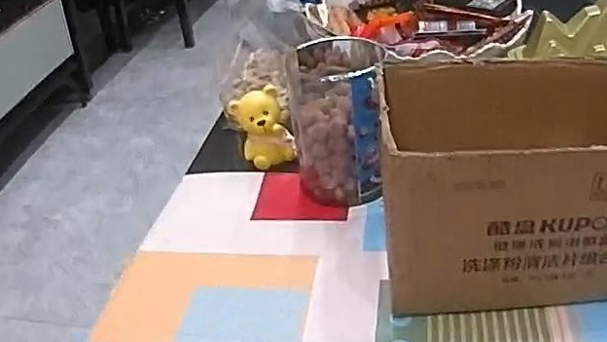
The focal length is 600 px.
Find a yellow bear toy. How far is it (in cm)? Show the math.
Location: (269, 147)
Edge pixels: (249, 92), (275, 166)
Size in the image = √((275 - 249)² + (166 - 92)²) = 78 px
Physical size ≈ 8.6 cm
Distance = focal length · physical size / size in the image = 600 · 8.6 / 78 = 66.2 cm
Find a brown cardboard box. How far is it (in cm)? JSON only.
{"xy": [534, 182], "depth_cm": 38.8}
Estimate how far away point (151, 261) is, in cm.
53.3
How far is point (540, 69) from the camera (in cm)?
49.5
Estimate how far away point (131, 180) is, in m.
1.423
